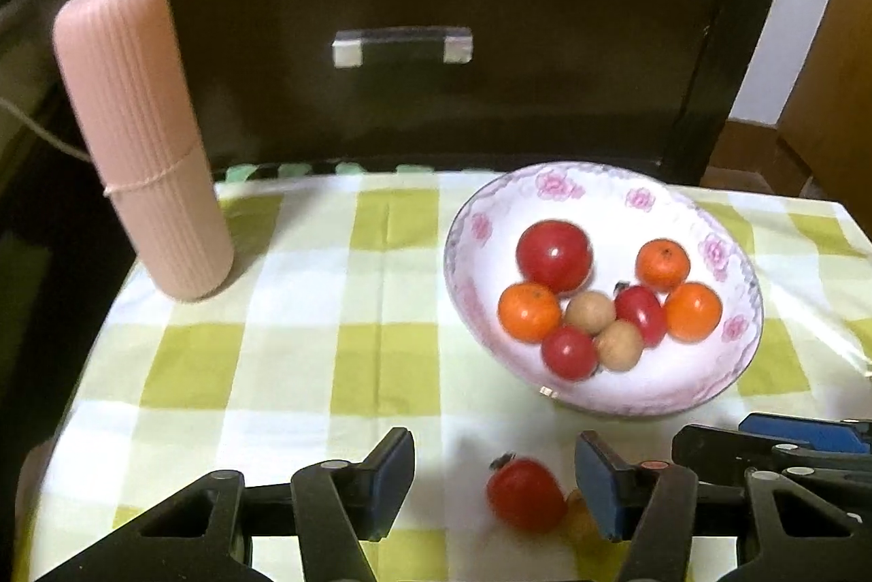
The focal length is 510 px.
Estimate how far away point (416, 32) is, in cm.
29.3
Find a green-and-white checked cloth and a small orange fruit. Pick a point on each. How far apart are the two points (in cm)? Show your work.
Green-and-white checked cloth: pixel (334, 339), depth ≈ 26.9 cm
Small orange fruit: pixel (663, 265), depth ≈ 28.5 cm
Offset across the image ≈ 19.0 cm
Depth offset = 28.5 − 26.9 = 1.6 cm
Total distance = √(offset across the image² + depth offset²) = √(19.0² + 1.6²) = 19.1 cm
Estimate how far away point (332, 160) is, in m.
0.371
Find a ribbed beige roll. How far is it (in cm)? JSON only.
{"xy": [115, 41], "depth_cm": 14.2}
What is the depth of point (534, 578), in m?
0.205
